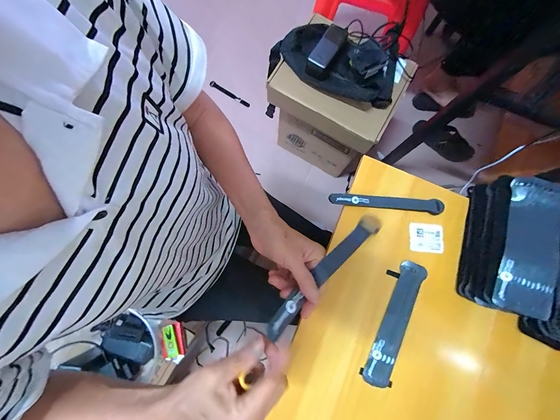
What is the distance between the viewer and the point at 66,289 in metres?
0.181

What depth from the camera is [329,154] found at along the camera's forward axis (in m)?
0.837

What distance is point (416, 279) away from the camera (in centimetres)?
39.9

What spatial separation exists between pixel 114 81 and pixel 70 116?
0.056m

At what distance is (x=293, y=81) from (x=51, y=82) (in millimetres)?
605

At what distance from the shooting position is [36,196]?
146 mm

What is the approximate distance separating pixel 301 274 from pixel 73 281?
0.669 ft

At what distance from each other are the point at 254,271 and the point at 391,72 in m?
0.630

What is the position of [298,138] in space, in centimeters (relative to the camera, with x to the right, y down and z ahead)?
(6.9, -25.6, 86.9)

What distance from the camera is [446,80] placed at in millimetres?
932

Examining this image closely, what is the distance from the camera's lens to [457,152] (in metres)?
1.032

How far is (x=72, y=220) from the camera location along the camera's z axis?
0.161 meters

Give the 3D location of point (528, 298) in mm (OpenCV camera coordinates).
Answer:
(356, 126, 343)

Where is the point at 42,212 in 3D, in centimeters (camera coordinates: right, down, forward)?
(-14.9, 0.1, 15.2)

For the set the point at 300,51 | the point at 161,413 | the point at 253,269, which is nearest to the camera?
the point at 161,413

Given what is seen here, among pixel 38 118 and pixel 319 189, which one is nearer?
pixel 38 118

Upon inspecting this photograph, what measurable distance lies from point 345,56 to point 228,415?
723mm

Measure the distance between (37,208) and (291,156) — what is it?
944 millimetres

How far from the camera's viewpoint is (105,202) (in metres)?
0.186

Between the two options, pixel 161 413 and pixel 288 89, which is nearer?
pixel 161 413

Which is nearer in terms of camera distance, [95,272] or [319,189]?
[95,272]

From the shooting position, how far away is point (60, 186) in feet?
0.497

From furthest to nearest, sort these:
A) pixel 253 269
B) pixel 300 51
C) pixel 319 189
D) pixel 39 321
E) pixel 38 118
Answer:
pixel 319 189
pixel 300 51
pixel 253 269
pixel 39 321
pixel 38 118
